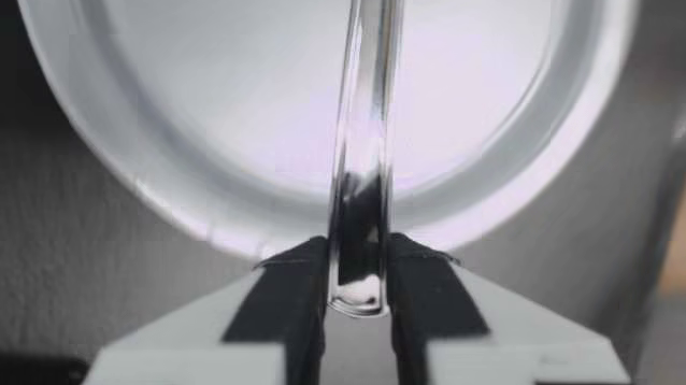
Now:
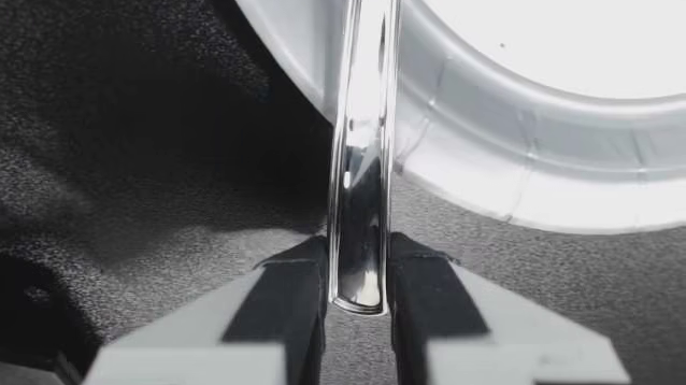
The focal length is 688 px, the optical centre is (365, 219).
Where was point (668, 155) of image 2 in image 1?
[424, 212]
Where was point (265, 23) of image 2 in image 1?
[157, 203]
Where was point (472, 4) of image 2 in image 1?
[272, 162]
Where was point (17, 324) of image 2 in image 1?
out of view
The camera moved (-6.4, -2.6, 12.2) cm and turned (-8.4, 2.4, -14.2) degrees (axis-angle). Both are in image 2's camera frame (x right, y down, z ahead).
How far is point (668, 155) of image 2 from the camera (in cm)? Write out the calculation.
In image 1: (424, 212)
Lens distortion: small
Without the rotation = (424, 212) rotated by (8.4, -2.4, 14.2) degrees = (408, 123)
Shift in x = 408 − 668 = -260 px
Pixels from centre = 408 − 365 = 43 px
Depth = (focal length × move right − pixels from centre × move ahead) ÷ shift = (688 × (-6.4) − 43 × 12.2) ÷ (-260) = (-4403.2 − 524.6) ÷ (-260) = -4927.8 ÷ (-260) = 19.0 cm
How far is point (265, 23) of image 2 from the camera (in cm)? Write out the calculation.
In image 1: (157, 203)
Lens distortion: small
Without the rotation = (157, 203) rotated by (8.4, -2.4, 14.2) degrees = (144, 45)
Shift in x = 144 − 265 = -121 px
Pixels from centre = 144 − 365 = -221 px
Depth = (focal length × move right − pixels from centre × move ahead) ÷ shift = (688 × (-6.4) − (-221) × 12.2) ÷ (-121) = (-4403.2 − (-2696.2)) ÷ (-121) = -1707 ÷ (-121) = 14.1 cm
